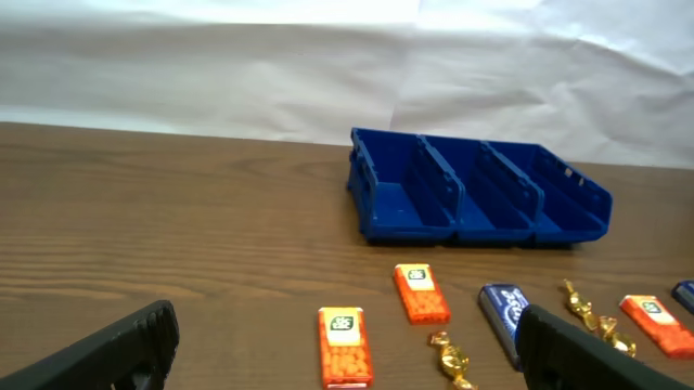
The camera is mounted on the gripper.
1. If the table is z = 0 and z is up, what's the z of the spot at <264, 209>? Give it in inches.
0.0 inches.
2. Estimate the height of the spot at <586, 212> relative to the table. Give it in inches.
2.0 inches.
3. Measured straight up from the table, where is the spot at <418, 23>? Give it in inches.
8.5 inches.
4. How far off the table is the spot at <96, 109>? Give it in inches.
1.2 inches.
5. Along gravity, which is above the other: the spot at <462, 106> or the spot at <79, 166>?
The spot at <462, 106>.
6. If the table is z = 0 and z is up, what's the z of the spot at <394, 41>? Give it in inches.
7.2 inches.
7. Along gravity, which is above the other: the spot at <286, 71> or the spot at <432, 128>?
The spot at <286, 71>.
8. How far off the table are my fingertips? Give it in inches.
6.7 inches.
